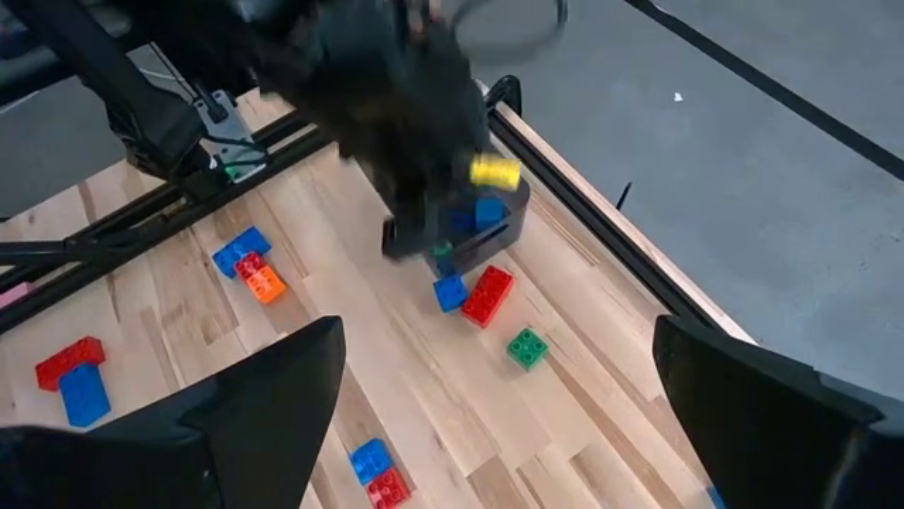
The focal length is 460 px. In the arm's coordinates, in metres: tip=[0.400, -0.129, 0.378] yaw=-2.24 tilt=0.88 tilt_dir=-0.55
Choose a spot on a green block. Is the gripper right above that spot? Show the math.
Green block: pixel (528, 348)
Where the gripper would land: (526, 469)
Error right in the picture ≈ 0.010 m
Error up in the picture ≈ 0.112 m
Picture right, in the arm's axes = (cos(yaw), sin(yaw)) = (cos(-2.24), sin(-2.24)) = (-0.620, -0.784)
Picture up, in the arm's axes = (-sin(yaw), cos(yaw)) = (0.784, -0.620)
Move = error right · picture right + error up · picture up = 0.010 · (-0.620, -0.784) + 0.112 · (0.784, -0.620) = (0.082, -0.077) m
Target = tip + move = (0.400, -0.129) + (0.082, -0.077) = (0.482, -0.206) m
Distance to move = √(0.082² + (-0.077)²) = 0.112 m
Lined up (within 0.02 m)? 0.112 ≥ 0.02, so no
